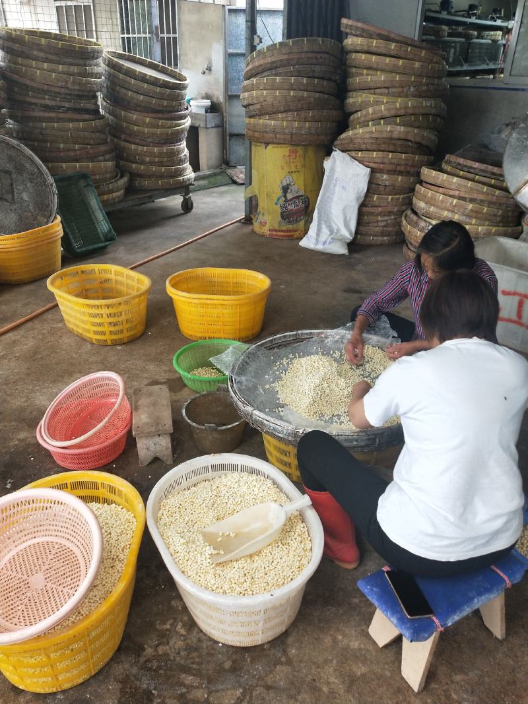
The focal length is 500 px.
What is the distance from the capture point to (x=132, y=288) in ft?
10.2

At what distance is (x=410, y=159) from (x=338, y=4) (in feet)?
6.01

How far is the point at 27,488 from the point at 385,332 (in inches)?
67.8

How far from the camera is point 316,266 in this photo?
4.26m

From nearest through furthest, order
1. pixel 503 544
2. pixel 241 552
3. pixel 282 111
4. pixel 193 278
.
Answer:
pixel 503 544
pixel 241 552
pixel 193 278
pixel 282 111

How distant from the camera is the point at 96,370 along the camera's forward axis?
8.86ft

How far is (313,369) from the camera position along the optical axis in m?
2.05

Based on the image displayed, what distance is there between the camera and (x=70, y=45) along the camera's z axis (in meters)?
4.13

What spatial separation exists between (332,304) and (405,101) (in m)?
1.99

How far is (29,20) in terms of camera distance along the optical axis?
357 inches

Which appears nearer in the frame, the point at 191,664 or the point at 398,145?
the point at 191,664

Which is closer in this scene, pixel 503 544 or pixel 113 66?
pixel 503 544

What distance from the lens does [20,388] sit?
2.53 metres

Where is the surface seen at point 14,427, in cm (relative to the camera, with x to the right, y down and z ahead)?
(-112, 34, 225)

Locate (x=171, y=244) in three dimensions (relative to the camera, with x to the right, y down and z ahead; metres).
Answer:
(-0.88, -1.02, 4.75)

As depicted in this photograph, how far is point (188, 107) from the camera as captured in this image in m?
5.38

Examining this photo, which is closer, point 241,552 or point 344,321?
point 241,552

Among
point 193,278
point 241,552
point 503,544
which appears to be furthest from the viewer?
point 193,278

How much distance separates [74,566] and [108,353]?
1616 millimetres

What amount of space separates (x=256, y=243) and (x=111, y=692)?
402 centimetres

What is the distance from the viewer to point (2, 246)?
3424 millimetres

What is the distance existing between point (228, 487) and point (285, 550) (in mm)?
309

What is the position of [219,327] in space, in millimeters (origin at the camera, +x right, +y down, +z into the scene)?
(-254, -139, 2865)
